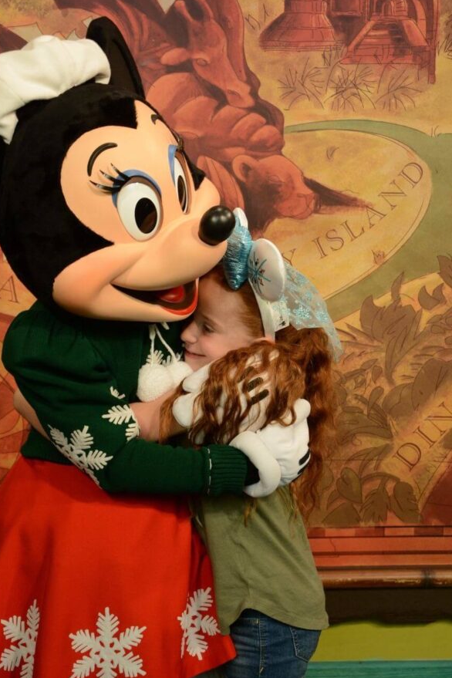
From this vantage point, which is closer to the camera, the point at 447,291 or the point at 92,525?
the point at 92,525

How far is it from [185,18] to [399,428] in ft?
3.77

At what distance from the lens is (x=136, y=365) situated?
1243 millimetres

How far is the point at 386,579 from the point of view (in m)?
2.04

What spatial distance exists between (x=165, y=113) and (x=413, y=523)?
1.22m

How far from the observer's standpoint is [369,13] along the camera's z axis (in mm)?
1976

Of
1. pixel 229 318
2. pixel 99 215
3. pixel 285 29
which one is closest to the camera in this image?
pixel 99 215

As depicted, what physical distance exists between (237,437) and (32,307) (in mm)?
393

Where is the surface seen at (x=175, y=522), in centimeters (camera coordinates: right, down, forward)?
(-8, 29, 126)

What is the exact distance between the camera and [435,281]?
2.07m

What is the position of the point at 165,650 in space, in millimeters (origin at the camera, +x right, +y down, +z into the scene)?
(-92, 472, 1214)

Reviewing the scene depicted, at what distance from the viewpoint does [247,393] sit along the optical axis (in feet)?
3.96

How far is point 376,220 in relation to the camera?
80.1 inches

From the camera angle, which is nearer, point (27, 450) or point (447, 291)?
point (27, 450)

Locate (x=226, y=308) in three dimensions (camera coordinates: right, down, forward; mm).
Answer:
(1, -51, 1332)

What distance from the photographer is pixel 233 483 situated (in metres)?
1.19

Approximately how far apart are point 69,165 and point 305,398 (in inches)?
22.9

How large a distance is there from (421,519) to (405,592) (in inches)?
7.5

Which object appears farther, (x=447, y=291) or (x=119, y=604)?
(x=447, y=291)

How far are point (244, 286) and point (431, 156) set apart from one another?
931 millimetres

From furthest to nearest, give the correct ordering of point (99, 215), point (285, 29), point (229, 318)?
point (285, 29), point (229, 318), point (99, 215)

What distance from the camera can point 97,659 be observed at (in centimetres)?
120

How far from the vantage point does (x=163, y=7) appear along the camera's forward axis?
1.92 metres
